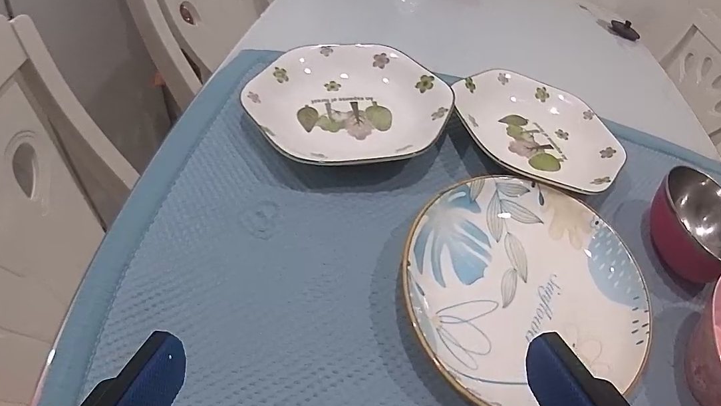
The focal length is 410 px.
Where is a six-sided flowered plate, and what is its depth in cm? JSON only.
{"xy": [351, 102], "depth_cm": 39.5}
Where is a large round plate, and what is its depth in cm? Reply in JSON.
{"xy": [507, 257], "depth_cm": 29.5}
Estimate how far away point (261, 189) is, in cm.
32.4
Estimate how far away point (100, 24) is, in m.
0.826
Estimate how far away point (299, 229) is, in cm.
30.3
